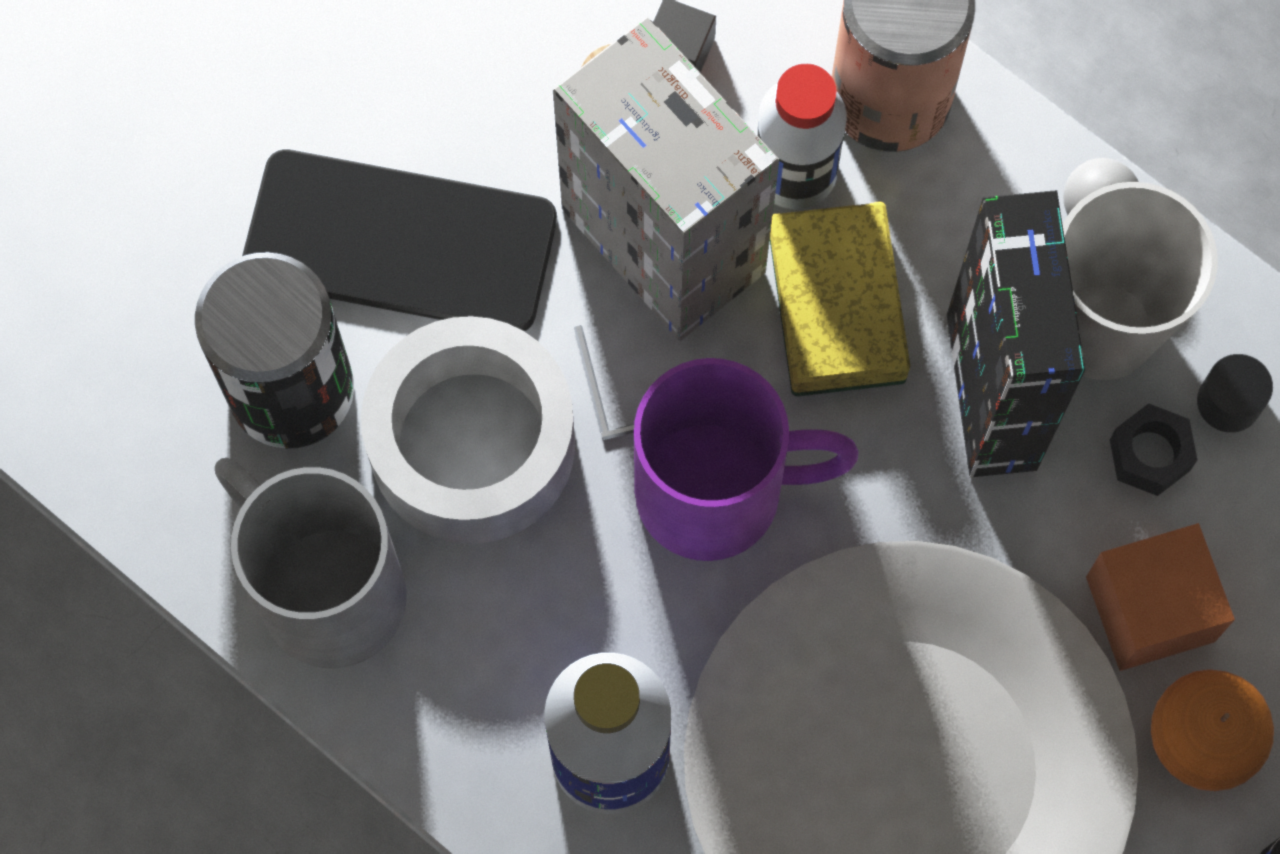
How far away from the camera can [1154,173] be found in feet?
7.481

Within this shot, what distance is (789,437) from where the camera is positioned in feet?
4.562

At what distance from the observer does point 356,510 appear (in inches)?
55.66

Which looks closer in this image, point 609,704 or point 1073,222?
point 609,704

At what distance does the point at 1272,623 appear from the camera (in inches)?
57.37

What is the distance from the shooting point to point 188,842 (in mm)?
2128

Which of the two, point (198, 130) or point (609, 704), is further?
point (198, 130)

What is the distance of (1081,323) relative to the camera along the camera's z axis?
1408mm

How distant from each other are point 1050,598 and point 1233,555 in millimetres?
105

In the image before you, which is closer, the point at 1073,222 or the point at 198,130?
the point at 1073,222

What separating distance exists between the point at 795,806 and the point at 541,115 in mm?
396

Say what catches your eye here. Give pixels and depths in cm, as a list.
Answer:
- box (664, 177): 135.6 cm
- mug (316, 562): 146.3 cm

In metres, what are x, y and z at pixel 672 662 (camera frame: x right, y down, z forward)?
(0.016, 0.119, 1.452)

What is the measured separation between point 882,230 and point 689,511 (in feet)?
0.684

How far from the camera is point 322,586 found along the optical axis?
4.788ft

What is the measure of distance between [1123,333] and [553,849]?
379 millimetres

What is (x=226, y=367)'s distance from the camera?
1371mm

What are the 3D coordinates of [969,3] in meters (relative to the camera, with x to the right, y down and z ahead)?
(0.164, -0.211, 1.424)
